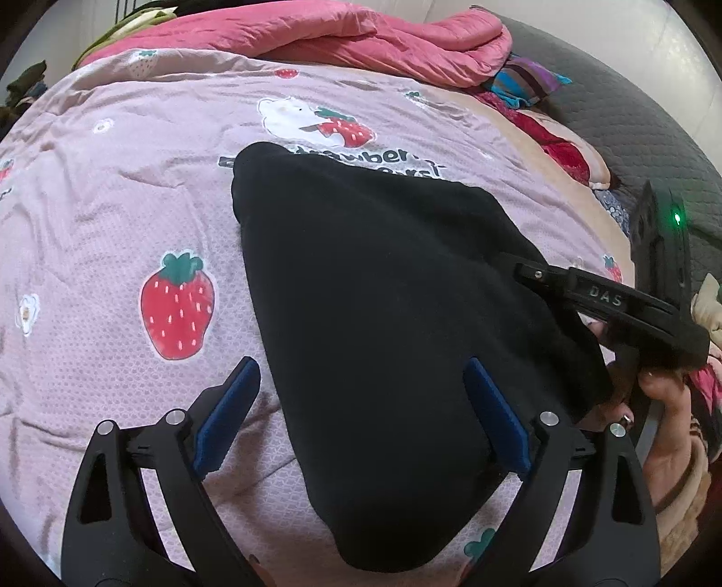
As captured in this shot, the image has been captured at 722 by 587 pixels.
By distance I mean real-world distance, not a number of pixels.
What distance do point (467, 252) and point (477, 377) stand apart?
0.105m

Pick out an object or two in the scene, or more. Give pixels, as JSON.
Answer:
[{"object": "black garment", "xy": [384, 307]}, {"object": "strawberry-print bedspread", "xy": [113, 203]}]

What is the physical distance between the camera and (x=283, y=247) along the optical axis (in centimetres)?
13.8

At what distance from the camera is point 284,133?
269 millimetres

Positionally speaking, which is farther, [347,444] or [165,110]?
[165,110]

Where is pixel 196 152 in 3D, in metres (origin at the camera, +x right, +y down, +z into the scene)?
(-0.161, -0.133, 0.216)

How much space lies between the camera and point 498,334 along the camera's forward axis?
150 millimetres

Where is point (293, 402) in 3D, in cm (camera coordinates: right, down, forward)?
(-3.1, 5.3, 11.7)

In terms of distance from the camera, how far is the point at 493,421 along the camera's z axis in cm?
8.2

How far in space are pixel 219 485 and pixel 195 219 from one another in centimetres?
17.7

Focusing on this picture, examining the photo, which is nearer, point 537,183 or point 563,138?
point 537,183

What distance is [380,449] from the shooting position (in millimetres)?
105

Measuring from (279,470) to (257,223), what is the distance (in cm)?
13.1

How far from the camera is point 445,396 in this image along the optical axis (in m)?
0.118

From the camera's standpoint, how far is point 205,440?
62 millimetres

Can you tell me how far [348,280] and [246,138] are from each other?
22.4 centimetres

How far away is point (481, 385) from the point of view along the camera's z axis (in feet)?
0.313
